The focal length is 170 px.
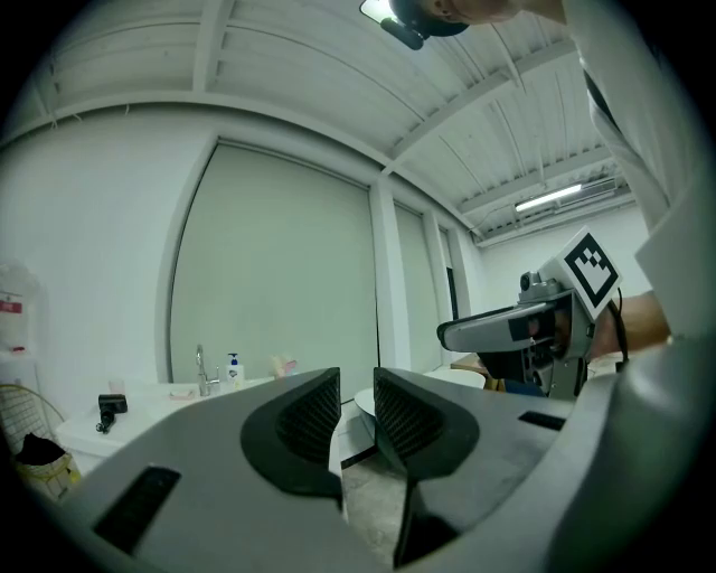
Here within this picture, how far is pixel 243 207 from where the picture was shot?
40.95 inches

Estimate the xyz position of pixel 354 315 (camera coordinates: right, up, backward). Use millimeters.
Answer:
(-31, -257, -1431)

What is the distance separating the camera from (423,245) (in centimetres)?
231.6

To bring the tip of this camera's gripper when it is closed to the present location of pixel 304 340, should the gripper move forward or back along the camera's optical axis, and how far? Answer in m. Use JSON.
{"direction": "forward", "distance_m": 1.039}

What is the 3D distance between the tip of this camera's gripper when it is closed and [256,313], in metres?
1.117

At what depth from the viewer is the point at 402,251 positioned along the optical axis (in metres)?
1.978

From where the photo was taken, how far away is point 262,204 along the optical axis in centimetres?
112.8

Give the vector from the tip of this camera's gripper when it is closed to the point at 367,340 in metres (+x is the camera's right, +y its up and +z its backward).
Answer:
(0.080, -0.445, -1.357)

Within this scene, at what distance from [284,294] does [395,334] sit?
0.986 m

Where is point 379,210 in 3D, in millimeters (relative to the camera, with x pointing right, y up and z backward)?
(235, 789, -1700)

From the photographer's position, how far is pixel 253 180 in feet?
3.615

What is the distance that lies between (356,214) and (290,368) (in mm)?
1514

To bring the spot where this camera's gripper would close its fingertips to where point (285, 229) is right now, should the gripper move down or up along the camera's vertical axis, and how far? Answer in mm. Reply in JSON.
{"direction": "up", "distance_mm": 479}

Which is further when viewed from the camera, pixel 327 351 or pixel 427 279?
pixel 427 279

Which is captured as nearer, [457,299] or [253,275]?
[253,275]

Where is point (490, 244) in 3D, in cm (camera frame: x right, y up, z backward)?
(317.4, 97.3, -337.6)

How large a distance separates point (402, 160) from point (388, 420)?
7.104 ft

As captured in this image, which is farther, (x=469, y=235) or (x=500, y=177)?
(x=469, y=235)

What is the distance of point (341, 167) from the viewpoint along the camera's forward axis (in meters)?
1.533

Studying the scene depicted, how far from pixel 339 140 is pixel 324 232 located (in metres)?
0.936

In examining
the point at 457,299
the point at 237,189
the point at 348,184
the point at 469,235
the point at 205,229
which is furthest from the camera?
the point at 469,235

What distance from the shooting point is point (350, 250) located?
1.542 metres

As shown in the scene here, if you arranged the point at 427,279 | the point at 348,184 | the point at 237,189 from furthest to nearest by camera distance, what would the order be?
the point at 427,279
the point at 348,184
the point at 237,189

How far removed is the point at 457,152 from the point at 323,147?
1.613 m

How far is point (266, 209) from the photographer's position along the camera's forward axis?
114.2 cm

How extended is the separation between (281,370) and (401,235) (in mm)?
1889

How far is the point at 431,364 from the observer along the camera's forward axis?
1.953m
